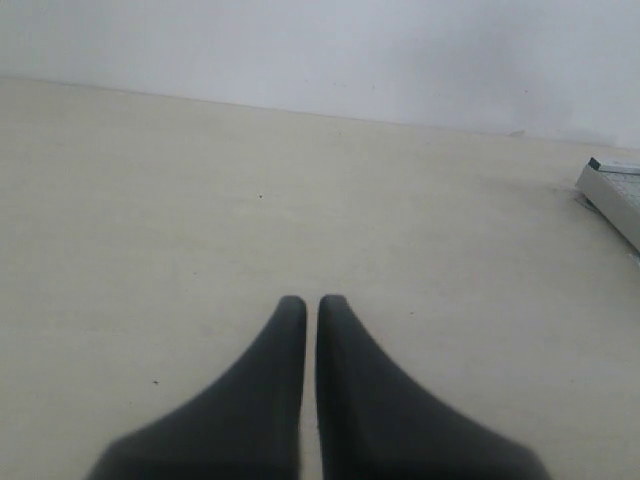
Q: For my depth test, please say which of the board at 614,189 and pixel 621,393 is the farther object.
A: The board at 614,189
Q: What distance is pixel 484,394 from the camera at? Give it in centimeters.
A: About 32.6 cm
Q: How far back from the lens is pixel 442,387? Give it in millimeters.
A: About 326 mm
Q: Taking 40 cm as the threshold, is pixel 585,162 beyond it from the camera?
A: Yes
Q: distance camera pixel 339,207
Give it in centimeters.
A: About 49.9 cm
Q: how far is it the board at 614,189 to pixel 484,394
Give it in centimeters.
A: About 33.4 cm
